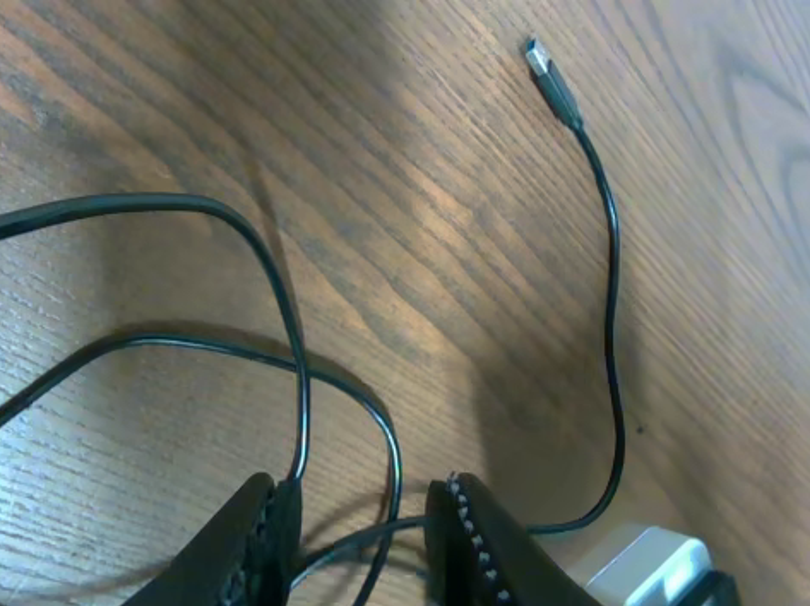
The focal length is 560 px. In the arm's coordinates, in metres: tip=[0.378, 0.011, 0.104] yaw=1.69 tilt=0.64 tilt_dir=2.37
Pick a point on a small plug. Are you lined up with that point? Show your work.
Small plug: pixel (557, 93)
Going straight down, the gripper lands at: (200, 387)
Offset right in the picture ≈ 0.162 m
Offset up in the picture ≈ 0.123 m
Picture right, in the arm's axes = (cos(yaw), sin(yaw)) = (cos(1.69), sin(1.69)) = (-0.119, 0.993)
Picture up, in the arm's axes = (-sin(yaw), cos(yaw)) = (-0.993, -0.119)
Move = offset right · picture right + offset up · picture up = 0.162 · (-0.119, 0.993) + 0.123 · (-0.993, -0.119) = (-0.141, 0.146) m
New position = tip + move = (0.378, 0.011) + (-0.141, 0.146) = (0.237, 0.157) m
Length of the move = √((-0.141)² + 0.146²) = 0.203 m
Lined up (within 0.02 m)? 0.203 ≥ 0.02, so no
